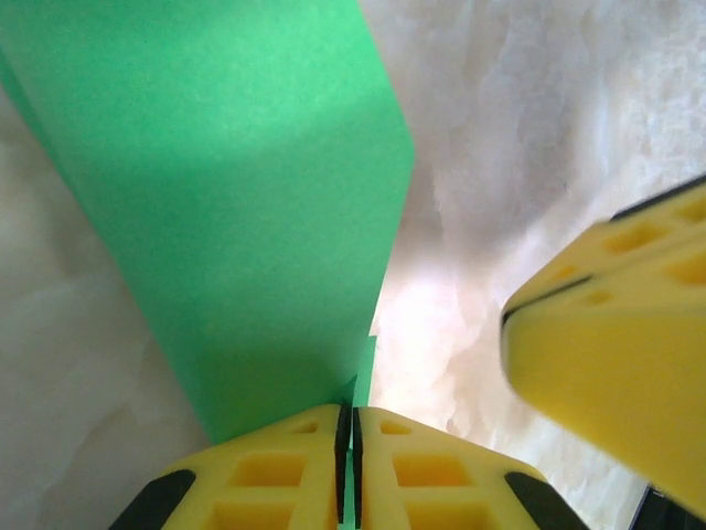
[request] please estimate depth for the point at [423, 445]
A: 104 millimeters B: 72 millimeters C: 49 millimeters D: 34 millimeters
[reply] B
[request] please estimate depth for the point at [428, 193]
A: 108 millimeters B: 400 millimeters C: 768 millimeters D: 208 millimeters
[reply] A
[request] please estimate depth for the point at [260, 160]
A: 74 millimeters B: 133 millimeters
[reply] A
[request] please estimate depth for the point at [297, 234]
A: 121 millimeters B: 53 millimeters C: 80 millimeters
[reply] C
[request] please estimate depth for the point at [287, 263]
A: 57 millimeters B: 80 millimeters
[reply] B
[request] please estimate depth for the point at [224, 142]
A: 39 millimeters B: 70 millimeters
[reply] B
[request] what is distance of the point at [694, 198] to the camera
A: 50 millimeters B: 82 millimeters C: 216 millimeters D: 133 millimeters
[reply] B
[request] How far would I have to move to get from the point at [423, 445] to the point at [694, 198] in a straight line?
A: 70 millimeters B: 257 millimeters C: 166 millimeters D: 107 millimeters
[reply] A
